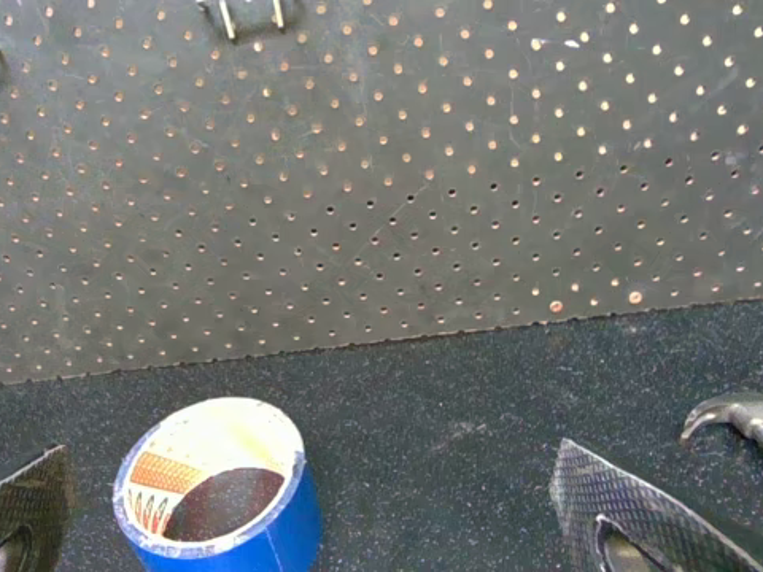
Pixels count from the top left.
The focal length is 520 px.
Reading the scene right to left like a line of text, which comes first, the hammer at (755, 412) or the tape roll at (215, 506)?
The hammer.

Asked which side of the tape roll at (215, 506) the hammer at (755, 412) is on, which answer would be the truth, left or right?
Right.

